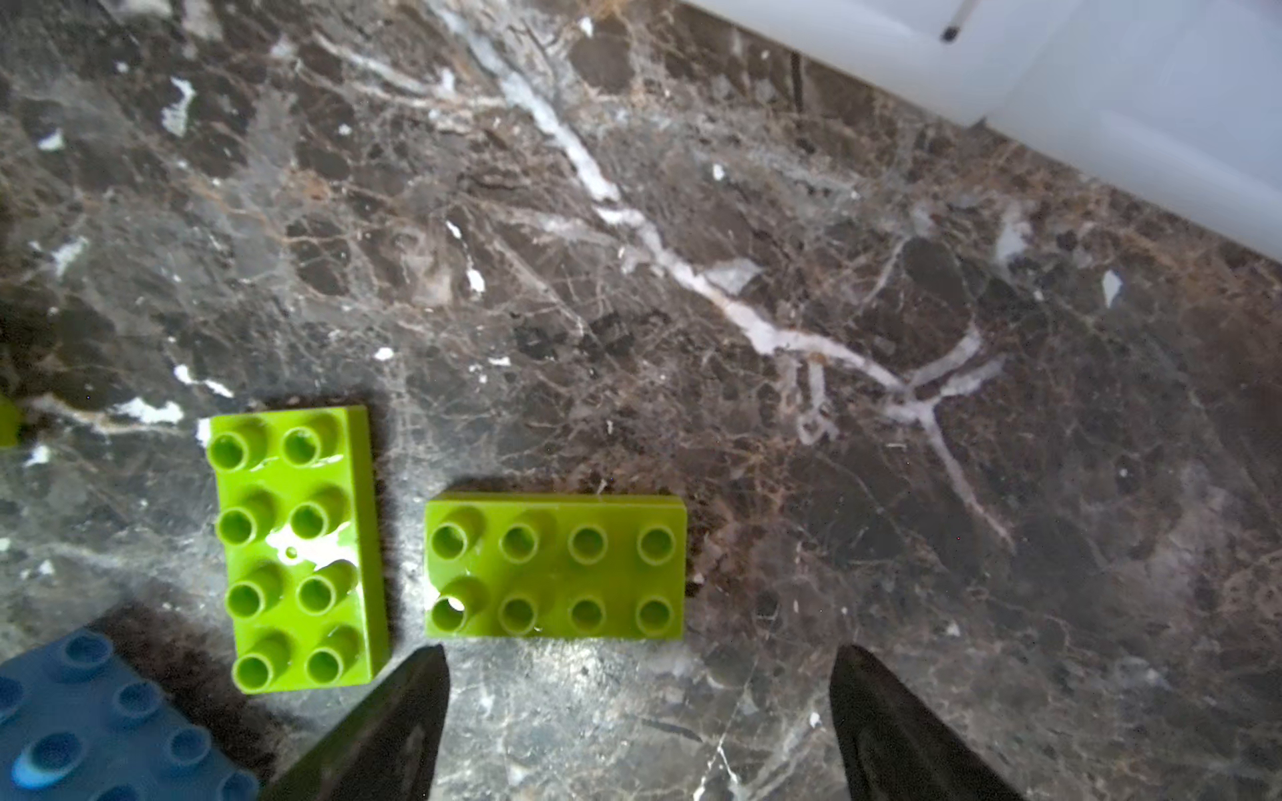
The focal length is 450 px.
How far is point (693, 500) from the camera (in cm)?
12.0
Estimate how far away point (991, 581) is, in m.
0.124
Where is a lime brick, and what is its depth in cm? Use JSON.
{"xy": [541, 565], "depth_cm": 10.6}
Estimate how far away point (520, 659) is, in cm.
12.1
